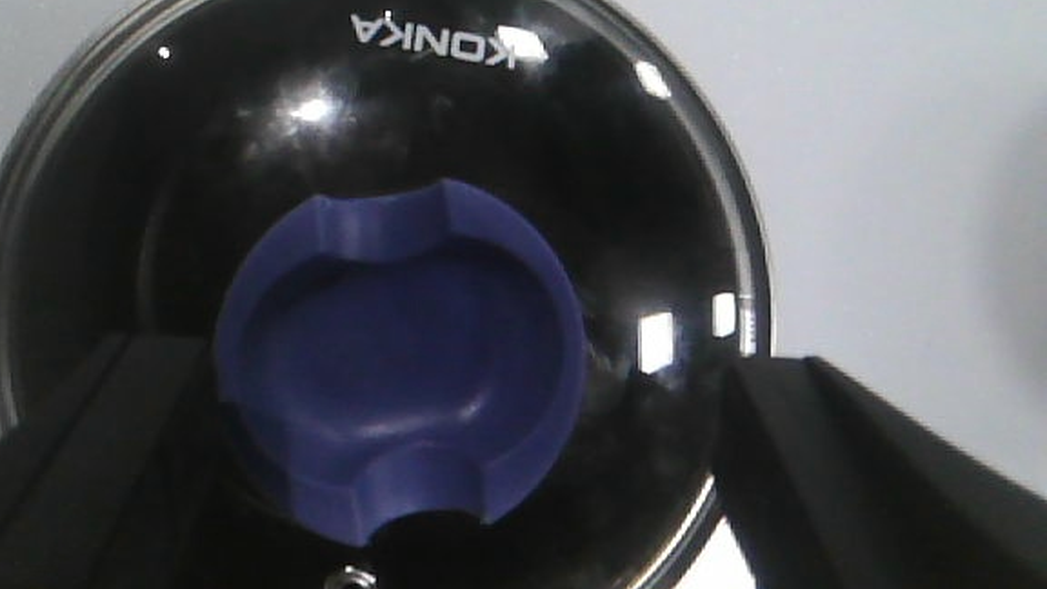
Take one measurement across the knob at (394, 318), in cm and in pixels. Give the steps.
True size ≈ 5.3 cm
Opposite edges: (373, 199), (429, 511)
Apparent size = sqrt((429 - 373)^2 + (511 - 199)^2) = 317 px
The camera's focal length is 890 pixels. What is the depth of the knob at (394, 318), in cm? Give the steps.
Depth = focal length * true size / apparent size = 890 * 5.3 / 317 = 14.9 cm
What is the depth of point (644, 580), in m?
0.199
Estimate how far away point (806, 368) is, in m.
0.105
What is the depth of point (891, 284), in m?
0.303
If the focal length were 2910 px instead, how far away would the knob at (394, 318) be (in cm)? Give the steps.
Depth = focal length * true size / apparent size = 2910 * 5.3 / 317 = 48.7 cm
